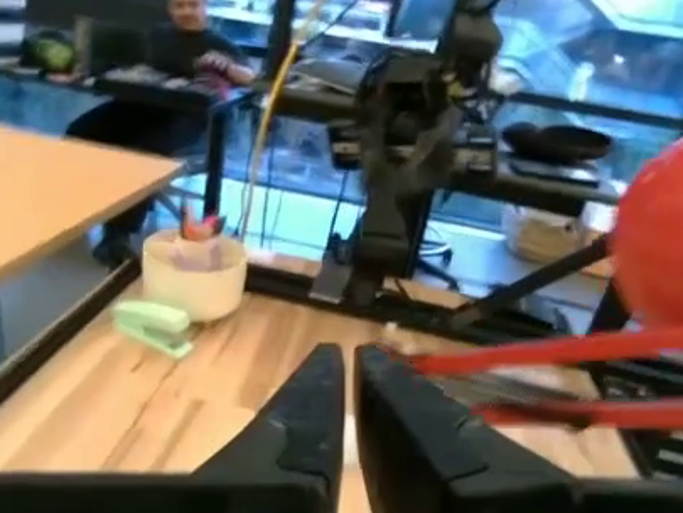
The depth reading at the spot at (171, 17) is 247.6 cm.
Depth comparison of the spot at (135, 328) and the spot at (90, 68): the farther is the spot at (90, 68).
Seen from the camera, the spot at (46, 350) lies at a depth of 68.5 cm.
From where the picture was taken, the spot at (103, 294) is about 81.5 cm away.
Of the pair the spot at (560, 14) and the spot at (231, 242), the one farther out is the spot at (560, 14).
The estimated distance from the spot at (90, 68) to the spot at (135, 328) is 209.7 cm.
